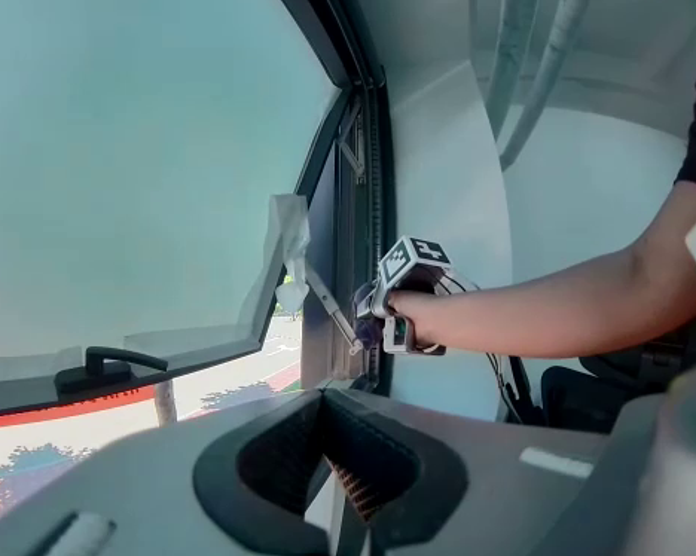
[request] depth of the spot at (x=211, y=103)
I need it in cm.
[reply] 27 centimeters
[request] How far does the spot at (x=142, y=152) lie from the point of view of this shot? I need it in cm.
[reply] 21 centimeters
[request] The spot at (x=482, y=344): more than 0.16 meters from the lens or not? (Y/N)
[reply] Y
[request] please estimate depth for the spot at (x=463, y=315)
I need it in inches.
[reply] 10 inches
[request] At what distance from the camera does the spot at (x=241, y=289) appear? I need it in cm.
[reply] 47 centimeters
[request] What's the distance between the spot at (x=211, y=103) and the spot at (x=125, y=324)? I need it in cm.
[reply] 38 centimeters
